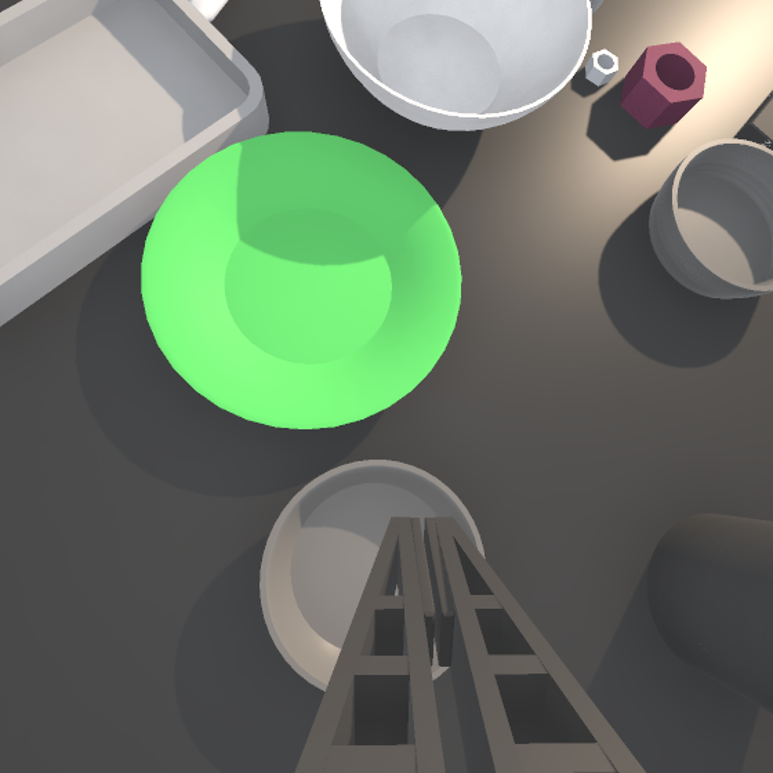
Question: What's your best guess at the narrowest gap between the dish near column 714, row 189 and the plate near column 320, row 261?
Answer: about 12 centimeters

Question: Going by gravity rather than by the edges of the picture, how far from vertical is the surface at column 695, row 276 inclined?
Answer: about 11°

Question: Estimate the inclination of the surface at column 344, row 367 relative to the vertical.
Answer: about 62°

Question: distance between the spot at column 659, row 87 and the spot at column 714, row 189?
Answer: about 7 centimeters

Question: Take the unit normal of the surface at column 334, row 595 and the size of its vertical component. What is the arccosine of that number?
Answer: about 0°

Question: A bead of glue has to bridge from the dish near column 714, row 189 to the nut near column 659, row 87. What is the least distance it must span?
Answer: about 3 centimeters

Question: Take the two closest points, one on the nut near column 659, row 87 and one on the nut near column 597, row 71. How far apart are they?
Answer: about 1 centimeter

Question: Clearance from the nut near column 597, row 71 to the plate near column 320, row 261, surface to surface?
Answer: about 15 centimeters

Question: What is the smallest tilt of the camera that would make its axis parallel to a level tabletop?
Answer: about 78°

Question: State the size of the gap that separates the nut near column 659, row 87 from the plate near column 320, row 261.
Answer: about 15 centimeters

